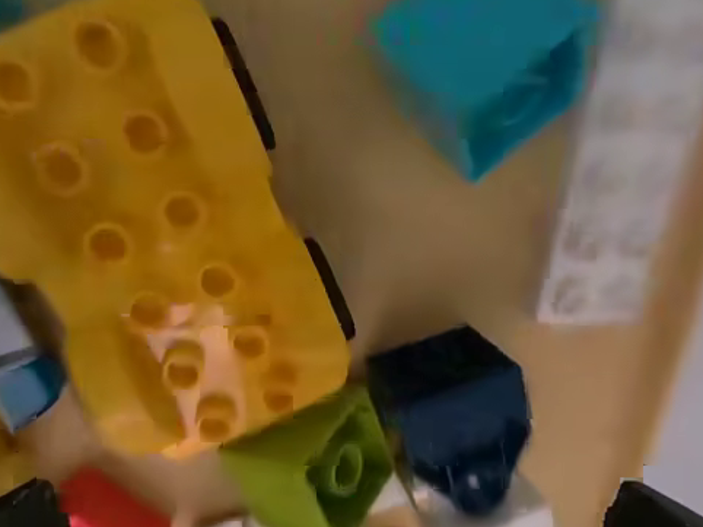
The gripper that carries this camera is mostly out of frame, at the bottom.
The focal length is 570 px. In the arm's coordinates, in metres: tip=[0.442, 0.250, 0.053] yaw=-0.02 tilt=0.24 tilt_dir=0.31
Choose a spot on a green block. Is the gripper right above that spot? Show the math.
Green block: pixel (320, 470)
Going straight down, the gripper lands at: (289, 387)
Offset right in the image: about 0.008 m
Offset up in the image: about -0.027 m
Image right, in the arm's axes = (cos(yaw), sin(yaw)) = (cos(-0.02), sin(-0.02)) = (1.000, -0.020)
Image up, in the arm's axes = (-sin(yaw), cos(yaw)) = (0.020, 1.000)
Move = offset right * image right + offset up * image up = 0.008 * (1.000, -0.020) + (-0.027) * (0.020, 1.000) = (0.007, -0.027) m
Target = tip + move = (0.442, 0.250) + (0.007, -0.027) = (0.449, 0.223) m
Distance to move = sqrt(0.007^2 + (-0.027)^2) = 0.028 m
Lined up (within 0.02 m)? 0.028 >= 0.02, so no
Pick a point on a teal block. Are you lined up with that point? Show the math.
Teal block: pixel (489, 54)
Going straight down, the gripper lands at: (289, 387)
Offset right in the image: about 0.046 m
Offset up in the image: about 0.072 m
Image right, in the arm's axes = (cos(yaw), sin(yaw)) = (cos(-0.02), sin(-0.02)) = (1.000, -0.020)
Image up, in the arm's axes = (-sin(yaw), cos(yaw)) = (0.020, 1.000)
Move = offset right * image right + offset up * image up = 0.046 * (1.000, -0.020) + 0.072 * (0.020, 1.000) = (0.047, 0.071) m
Target = tip + move = (0.442, 0.250) + (0.047, 0.071) = (0.489, 0.321) m
Distance to move = sqrt(0.047^2 + 0.071^2) = 0.085 m
Lined up (within 0.02 m)? 0.085 >= 0.02, so no
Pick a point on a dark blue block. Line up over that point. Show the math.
Dark blue block: pixel (451, 408)
Going straight down, the gripper lands at: (289, 387)
Offset right in the image: about 0.039 m
Offset up in the image: about -0.008 m
Image right, in the arm's axes = (cos(yaw), sin(yaw)) = (cos(-0.02), sin(-0.02)) = (1.000, -0.020)
Image up, in the arm's axes = (-sin(yaw), cos(yaw)) = (0.020, 1.000)
Move = offset right * image right + offset up * image up = 0.039 * (1.000, -0.020) + (-0.008) * (0.020, 1.000) = (0.039, -0.009) m
Target = tip + move = (0.442, 0.250) + (0.039, -0.009) = (0.481, 0.241) m
Distance to move = sqrt(0.039^2 + (-0.009)^2) = 0.040 m
Lined up to begin with (within 0.02 m)? 0.040 >= 0.02, so no
